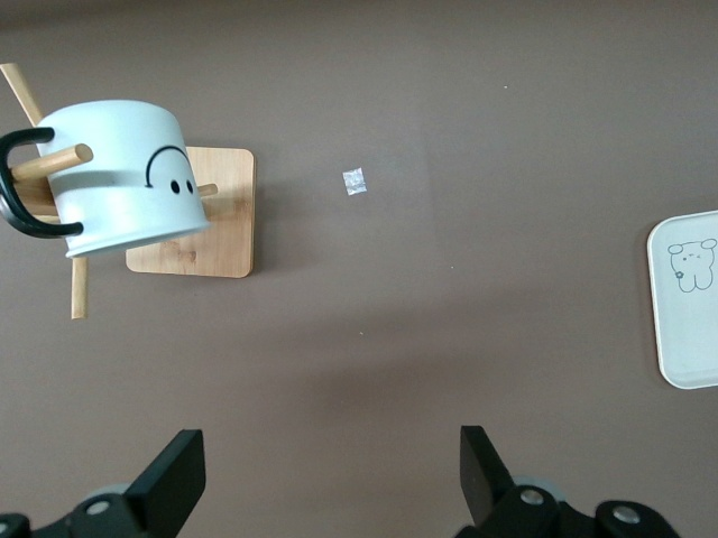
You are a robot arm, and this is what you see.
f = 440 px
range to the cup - 26 centimetres
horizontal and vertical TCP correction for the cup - 13 centimetres left, 10 centimetres up
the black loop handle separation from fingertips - 21 centimetres
